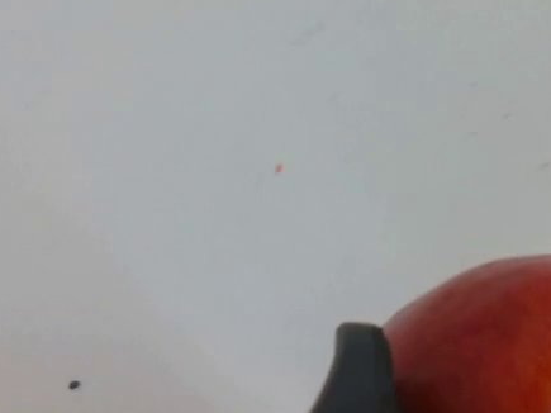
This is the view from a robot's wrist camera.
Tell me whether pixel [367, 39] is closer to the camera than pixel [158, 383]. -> No
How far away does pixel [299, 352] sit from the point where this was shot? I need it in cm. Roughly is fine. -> 24
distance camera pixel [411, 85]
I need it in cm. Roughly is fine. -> 29
